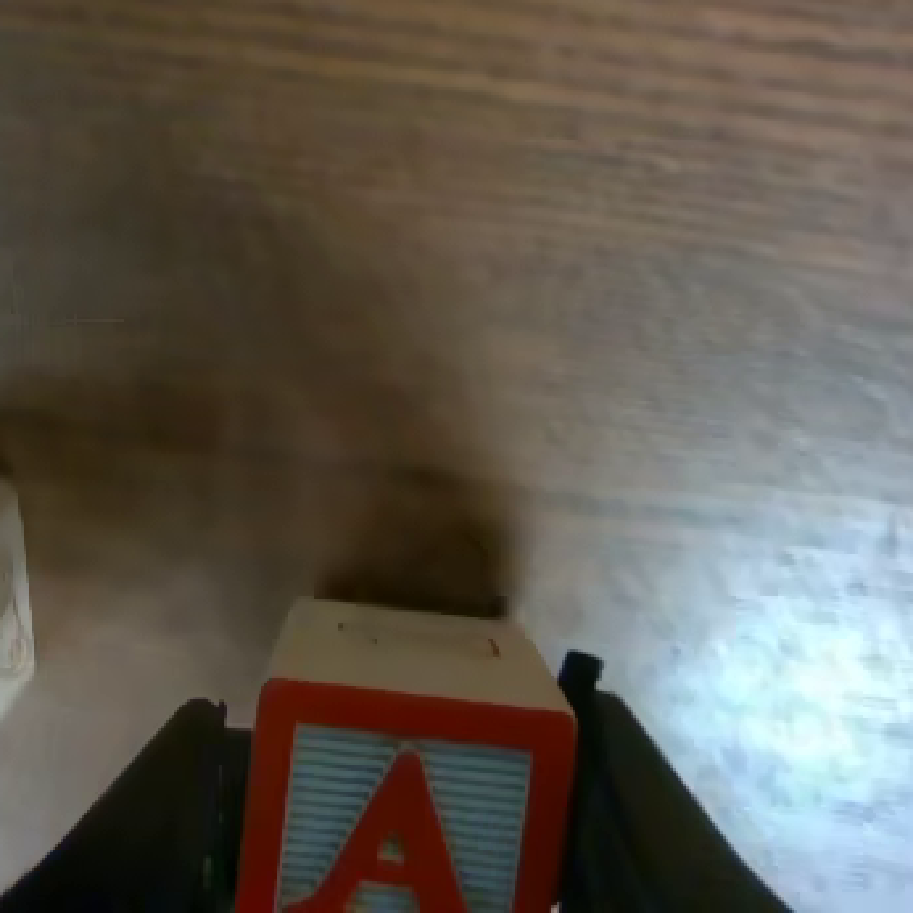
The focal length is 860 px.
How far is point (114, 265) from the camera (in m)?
0.100
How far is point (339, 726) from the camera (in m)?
0.078
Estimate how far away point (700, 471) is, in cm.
10.4
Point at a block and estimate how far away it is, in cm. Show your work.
Position in the image: (412, 742)
Edges: (251, 752), (571, 787)
Span in pixels = sqrt((571 - 251)^2 + (787 - 752)^2) = 322 px
Actual span ≈ 2.9 cm
Distance = focal length * actual span / span in pixels = 860 * 2.9 / 322 = 7.7 cm
